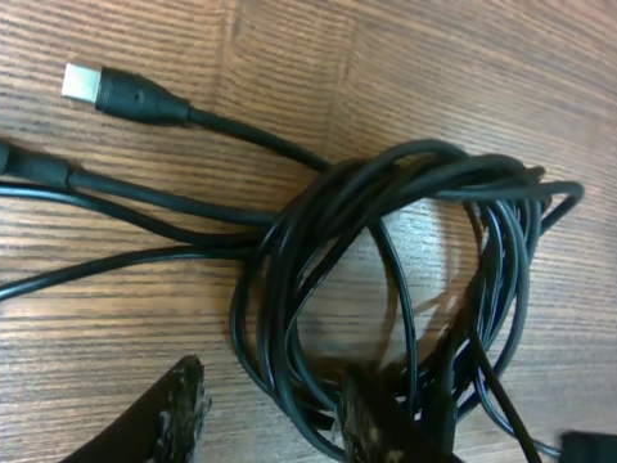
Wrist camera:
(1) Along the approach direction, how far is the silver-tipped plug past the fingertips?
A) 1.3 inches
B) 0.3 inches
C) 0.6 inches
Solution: A
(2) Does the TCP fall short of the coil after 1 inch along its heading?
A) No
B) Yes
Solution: B
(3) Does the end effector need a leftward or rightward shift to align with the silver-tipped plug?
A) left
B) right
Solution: A
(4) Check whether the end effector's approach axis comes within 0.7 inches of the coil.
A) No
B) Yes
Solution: A
